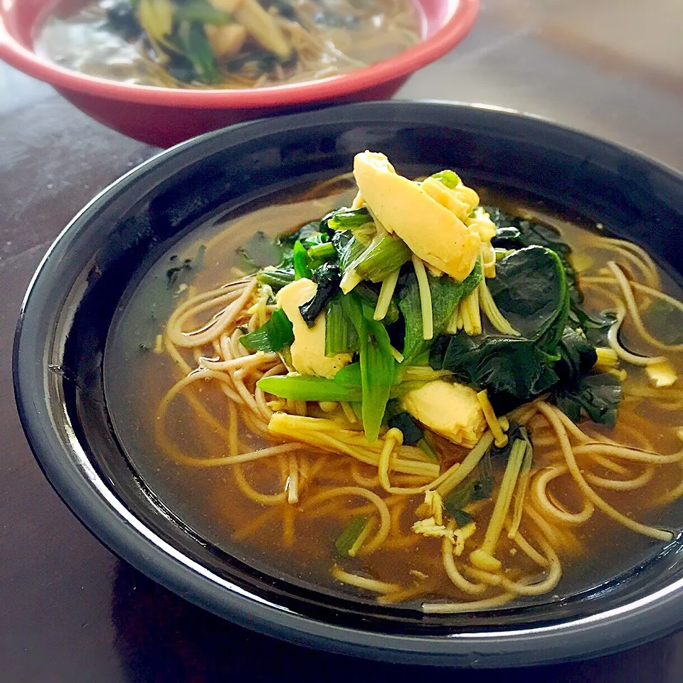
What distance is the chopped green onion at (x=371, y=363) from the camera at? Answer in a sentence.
The chopped green onion at (x=371, y=363) sits about 29.0 cm away.

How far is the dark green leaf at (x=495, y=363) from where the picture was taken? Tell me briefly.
About 29.2 cm.

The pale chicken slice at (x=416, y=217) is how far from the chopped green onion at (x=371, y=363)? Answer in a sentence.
I'd say 4.5 cm.

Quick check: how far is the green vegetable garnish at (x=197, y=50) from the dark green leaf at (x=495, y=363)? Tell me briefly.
Close to 20.7 cm.

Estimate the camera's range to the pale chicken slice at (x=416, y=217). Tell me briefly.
27.9 cm.

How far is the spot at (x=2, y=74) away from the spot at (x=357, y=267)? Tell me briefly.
approx 27.5 cm

